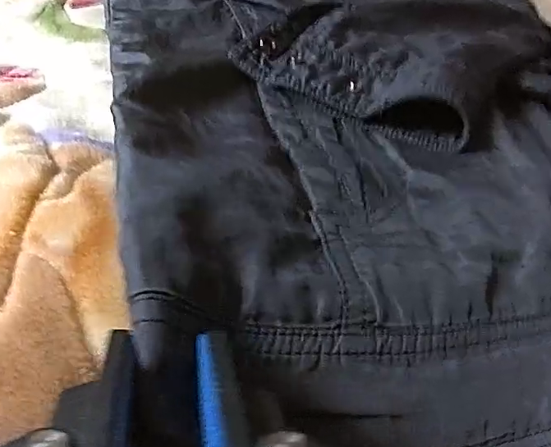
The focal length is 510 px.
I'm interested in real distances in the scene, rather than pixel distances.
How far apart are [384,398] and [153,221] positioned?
80mm

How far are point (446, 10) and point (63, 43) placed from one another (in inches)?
10.77

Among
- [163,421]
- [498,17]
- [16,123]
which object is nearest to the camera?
[163,421]

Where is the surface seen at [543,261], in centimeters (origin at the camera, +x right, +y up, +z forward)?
(10.5, -1.4, 17.8)

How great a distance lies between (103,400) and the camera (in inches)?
3.32

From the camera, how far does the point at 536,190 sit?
8.36 inches

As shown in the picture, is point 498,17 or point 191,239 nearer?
point 191,239

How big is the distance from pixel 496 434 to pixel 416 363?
0.03 metres

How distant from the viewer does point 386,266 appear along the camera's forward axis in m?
0.16

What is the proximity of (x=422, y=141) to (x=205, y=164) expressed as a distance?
0.12 metres

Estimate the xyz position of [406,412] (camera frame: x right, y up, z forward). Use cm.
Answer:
(3.7, -5.0, 12.9)

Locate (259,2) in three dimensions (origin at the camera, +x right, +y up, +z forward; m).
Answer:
(-0.006, 0.151, 0.326)

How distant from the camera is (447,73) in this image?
0.23 meters

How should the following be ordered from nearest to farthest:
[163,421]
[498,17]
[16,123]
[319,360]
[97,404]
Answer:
[97,404]
[163,421]
[319,360]
[16,123]
[498,17]

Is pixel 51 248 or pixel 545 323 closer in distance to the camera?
pixel 51 248

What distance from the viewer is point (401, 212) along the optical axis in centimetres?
18.7

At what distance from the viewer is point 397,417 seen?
5.01 inches

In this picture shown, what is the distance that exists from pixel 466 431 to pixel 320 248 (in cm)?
7.2

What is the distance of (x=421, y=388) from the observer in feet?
0.44

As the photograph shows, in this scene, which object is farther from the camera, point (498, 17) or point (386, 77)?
point (498, 17)

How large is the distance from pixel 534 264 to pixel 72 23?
294 mm

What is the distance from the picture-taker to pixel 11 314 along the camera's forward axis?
0.385ft

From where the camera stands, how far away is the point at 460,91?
22.9cm
